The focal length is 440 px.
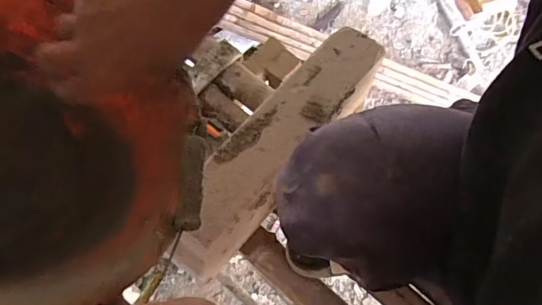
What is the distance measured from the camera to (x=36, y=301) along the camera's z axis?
0.271 metres

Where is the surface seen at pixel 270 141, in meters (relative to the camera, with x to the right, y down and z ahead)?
(0.000, -0.014, 0.530)

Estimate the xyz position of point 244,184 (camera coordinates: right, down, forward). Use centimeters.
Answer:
(-3.1, 3.7, 51.2)

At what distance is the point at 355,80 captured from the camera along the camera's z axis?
557 millimetres

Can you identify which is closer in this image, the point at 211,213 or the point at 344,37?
the point at 211,213

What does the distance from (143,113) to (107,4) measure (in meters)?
0.153

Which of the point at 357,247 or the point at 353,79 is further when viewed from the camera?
the point at 353,79

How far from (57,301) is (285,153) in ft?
1.006

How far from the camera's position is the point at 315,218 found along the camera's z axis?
1.012ft

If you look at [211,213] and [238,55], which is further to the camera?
[238,55]

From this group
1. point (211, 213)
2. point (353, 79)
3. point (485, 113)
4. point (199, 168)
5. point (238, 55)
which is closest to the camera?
point (485, 113)

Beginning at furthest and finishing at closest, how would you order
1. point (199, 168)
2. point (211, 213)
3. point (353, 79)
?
point (353, 79) > point (211, 213) > point (199, 168)

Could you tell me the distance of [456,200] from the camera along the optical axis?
338 mm

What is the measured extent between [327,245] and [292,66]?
1.915 ft

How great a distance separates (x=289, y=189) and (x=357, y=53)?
0.297m

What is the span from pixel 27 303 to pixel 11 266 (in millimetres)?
206

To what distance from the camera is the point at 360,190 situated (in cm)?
30.0

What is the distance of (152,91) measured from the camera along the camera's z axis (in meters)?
0.431

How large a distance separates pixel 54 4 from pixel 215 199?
25.4cm

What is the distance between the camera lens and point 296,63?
33.49 inches

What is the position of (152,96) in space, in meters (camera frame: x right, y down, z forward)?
(-0.116, -0.055, 0.430)

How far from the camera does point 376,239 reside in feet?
1.016

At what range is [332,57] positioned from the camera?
0.568 meters
